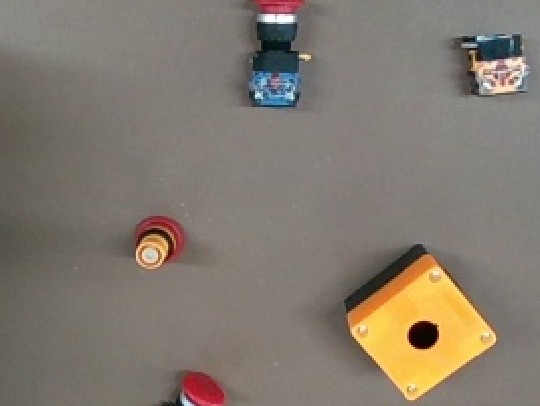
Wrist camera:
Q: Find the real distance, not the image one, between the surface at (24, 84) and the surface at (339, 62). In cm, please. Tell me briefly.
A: The estimated distance from the surface at (339, 62) to the surface at (24, 84) is 24.1 centimetres.
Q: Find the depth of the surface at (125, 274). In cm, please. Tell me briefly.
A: Measured from the camera, the surface at (125, 274) is 61.0 centimetres away.
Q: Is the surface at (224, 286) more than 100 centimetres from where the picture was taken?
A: no
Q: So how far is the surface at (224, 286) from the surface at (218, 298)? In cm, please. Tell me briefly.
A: The surface at (224, 286) and the surface at (218, 298) sit about 1.1 centimetres from each other.
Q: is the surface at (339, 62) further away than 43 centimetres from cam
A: yes
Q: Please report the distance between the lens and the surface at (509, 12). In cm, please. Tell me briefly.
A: The surface at (509, 12) is at a depth of 56.5 centimetres.
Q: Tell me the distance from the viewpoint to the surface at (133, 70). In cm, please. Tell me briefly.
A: Measured from the camera, the surface at (133, 70) is 57.7 centimetres away.
